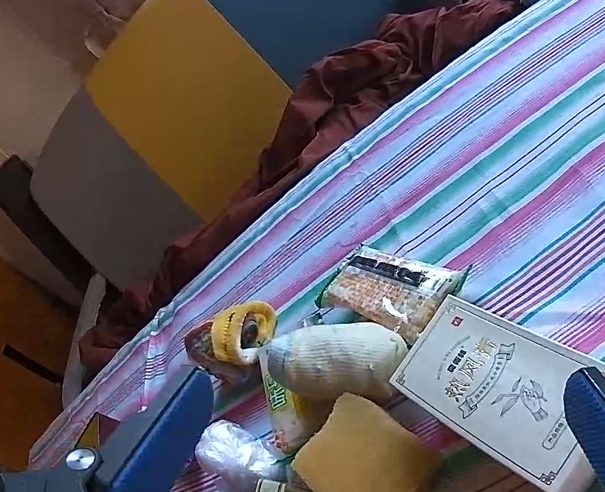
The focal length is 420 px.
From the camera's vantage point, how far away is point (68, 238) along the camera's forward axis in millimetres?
1112

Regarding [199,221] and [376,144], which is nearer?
[376,144]

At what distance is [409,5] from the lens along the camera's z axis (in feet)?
2.64

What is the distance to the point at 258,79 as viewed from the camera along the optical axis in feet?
2.91

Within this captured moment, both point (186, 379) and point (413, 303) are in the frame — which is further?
point (413, 303)

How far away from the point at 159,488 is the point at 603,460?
10.4cm

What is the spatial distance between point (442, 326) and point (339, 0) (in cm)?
84.1

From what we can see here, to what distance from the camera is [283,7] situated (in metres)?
0.81

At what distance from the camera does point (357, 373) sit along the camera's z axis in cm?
21.0

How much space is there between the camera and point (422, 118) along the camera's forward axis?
1.238ft

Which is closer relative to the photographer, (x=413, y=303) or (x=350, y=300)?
(x=413, y=303)

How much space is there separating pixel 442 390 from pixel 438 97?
0.31m

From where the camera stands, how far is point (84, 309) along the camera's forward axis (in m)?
1.06

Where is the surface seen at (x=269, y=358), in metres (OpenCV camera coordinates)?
(-0.020, 0.063, 0.233)

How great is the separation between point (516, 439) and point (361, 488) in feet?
0.27

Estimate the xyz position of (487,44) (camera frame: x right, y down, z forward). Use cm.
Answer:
(18.6, -21.5, 37.8)

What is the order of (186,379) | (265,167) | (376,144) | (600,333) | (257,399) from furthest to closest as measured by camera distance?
(265,167) > (376,144) > (257,399) > (600,333) > (186,379)

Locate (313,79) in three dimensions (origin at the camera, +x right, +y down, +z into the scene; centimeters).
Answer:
(1.0, -24.1, 58.5)

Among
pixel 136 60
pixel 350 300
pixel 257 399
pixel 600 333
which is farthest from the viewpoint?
pixel 136 60

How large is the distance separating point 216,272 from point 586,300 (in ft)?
1.31

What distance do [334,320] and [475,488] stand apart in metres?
0.17

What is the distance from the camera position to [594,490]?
0.417ft

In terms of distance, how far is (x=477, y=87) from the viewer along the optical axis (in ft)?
1.14
